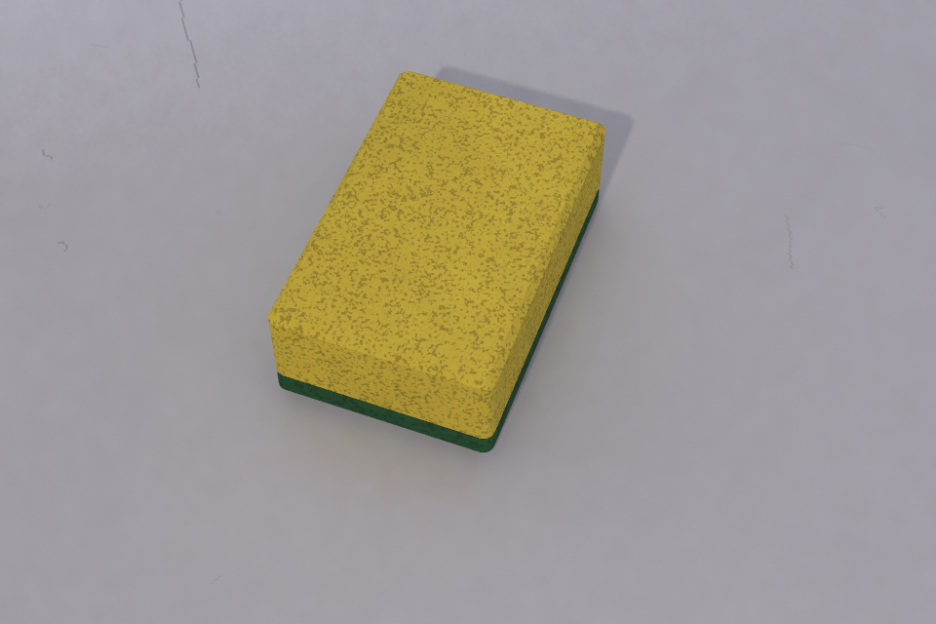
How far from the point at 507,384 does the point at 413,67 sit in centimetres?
13.5

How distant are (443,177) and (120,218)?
0.102 meters

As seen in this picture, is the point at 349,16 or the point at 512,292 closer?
the point at 512,292

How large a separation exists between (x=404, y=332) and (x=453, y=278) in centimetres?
2.2

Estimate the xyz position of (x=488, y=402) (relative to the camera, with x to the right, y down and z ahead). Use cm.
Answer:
(0.5, 2.3, 42.0)

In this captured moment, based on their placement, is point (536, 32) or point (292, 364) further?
point (536, 32)

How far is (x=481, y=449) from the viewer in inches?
17.28

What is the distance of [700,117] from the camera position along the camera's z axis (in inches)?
20.15

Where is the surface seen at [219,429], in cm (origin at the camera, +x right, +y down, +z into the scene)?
(-6.7, 3.2, 44.5)

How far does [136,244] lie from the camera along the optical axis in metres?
0.482

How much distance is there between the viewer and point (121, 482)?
43.5 centimetres

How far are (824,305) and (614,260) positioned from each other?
0.199 ft

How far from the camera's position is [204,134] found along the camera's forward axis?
50.7cm

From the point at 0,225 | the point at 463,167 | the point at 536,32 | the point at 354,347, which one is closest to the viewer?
the point at 354,347

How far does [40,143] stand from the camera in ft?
1.656

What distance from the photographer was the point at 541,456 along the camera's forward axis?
0.440m

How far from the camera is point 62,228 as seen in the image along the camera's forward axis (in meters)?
0.485
